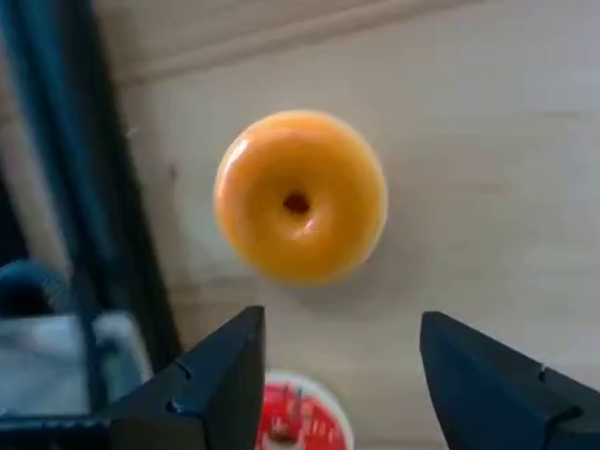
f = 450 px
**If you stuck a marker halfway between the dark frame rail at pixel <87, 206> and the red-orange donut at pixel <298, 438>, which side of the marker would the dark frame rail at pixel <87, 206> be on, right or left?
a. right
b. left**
b

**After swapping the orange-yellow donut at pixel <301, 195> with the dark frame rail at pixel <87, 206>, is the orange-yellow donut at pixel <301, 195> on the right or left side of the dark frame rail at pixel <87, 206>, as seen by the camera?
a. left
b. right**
a

